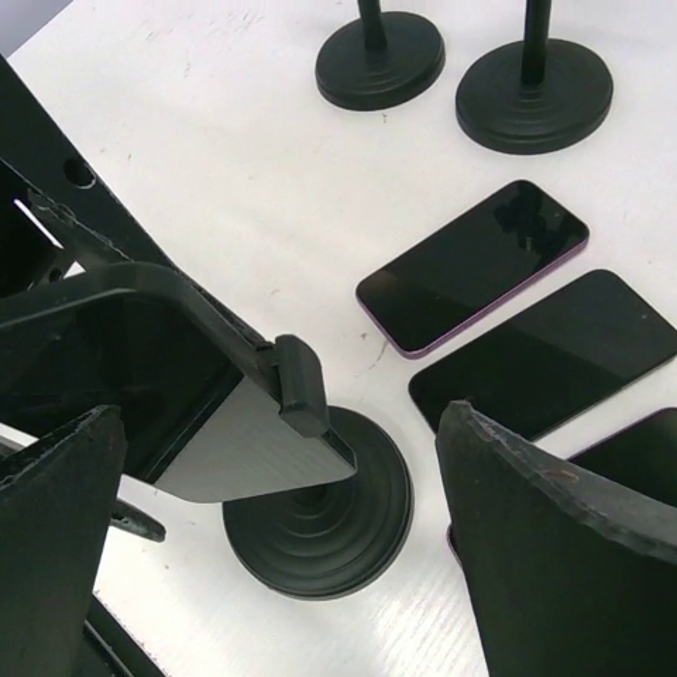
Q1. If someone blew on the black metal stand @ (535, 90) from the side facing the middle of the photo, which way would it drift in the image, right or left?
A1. right

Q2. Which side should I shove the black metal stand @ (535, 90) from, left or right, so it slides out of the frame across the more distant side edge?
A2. right

